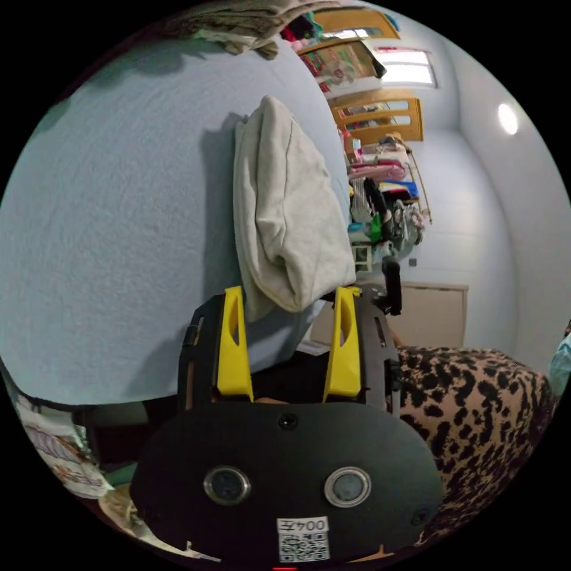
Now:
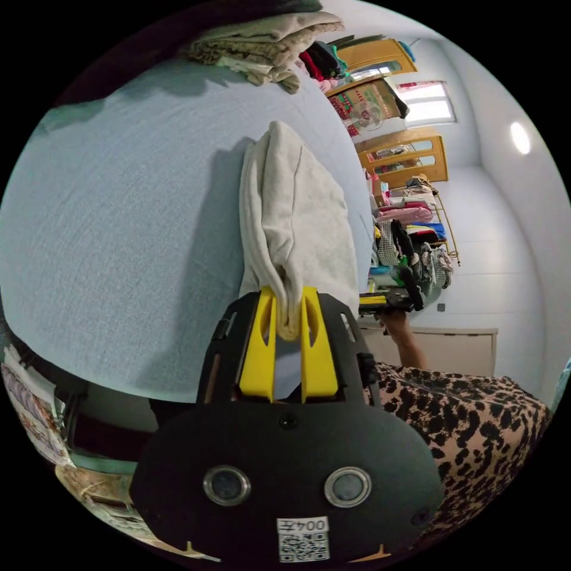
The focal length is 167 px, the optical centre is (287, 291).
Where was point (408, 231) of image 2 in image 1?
[381, 189]
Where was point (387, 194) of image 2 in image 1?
[359, 151]
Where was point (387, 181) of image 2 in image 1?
[359, 137]
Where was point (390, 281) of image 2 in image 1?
[363, 237]
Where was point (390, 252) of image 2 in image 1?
[363, 209]
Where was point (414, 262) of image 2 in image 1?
[386, 219]
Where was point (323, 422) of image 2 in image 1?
on the gripper
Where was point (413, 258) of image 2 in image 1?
[386, 215]
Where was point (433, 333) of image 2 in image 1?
[406, 287]
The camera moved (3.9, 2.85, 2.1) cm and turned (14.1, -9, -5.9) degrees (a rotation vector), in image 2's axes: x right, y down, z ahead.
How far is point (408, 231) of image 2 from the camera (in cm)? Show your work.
In image 1: (381, 189)
Lens distortion: too large to triangulate
Estimated depth ≈ 181.8 cm
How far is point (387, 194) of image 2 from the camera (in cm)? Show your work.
In image 1: (359, 151)
Lens distortion: too large to triangulate
Estimated depth ≈ 228.6 cm
